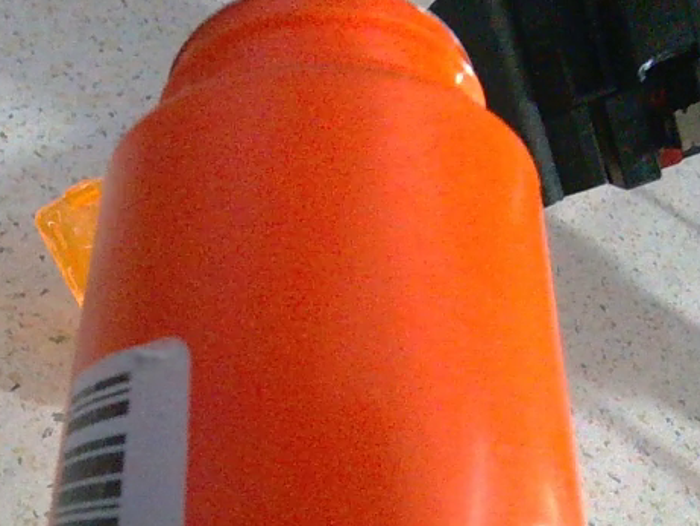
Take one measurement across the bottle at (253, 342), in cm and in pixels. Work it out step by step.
True size: about 4.8 cm
Opposite edges: (78, 342), (559, 342)
Size in the image = 559 - 78 = 481 px
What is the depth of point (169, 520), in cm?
4.4
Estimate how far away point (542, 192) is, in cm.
13.6
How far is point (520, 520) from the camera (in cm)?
4.7
